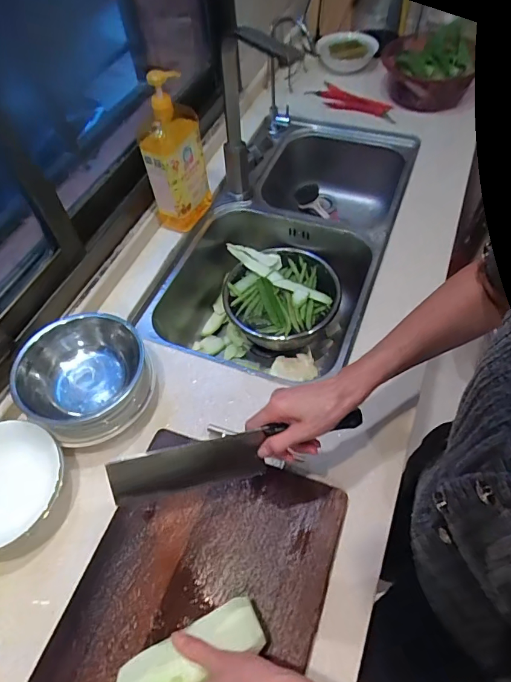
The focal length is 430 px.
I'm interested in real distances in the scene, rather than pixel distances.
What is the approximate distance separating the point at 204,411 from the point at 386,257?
46.7 centimetres

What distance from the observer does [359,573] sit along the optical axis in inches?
21.95

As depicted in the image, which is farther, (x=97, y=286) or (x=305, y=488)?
(x=97, y=286)

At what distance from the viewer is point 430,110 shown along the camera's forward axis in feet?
3.967

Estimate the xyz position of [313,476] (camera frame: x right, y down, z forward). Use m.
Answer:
(0.081, 0.192, 0.613)

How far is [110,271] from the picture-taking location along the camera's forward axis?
83.6 cm

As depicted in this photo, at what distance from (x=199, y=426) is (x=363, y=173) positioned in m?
0.879

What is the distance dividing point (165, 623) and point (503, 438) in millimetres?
442

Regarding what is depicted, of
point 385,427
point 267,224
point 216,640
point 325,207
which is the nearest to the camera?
point 216,640

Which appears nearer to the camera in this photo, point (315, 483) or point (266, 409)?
point (266, 409)

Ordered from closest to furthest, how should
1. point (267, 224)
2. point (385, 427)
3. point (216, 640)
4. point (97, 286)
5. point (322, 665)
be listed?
point (216, 640), point (322, 665), point (385, 427), point (97, 286), point (267, 224)

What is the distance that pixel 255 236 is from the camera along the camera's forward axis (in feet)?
3.688

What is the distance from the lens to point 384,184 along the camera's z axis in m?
1.201

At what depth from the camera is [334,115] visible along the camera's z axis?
3.866ft

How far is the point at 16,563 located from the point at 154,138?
701 mm

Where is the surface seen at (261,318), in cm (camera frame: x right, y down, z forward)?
(1.2, -4.8, 93.5)

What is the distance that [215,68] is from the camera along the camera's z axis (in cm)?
110.9

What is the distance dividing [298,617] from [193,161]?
761 millimetres

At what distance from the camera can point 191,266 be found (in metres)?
1.021

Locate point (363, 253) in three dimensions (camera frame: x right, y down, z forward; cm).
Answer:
(24.8, -20.2, 99.7)

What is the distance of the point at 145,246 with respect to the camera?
0.901 m

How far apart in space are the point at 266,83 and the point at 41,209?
0.894 metres
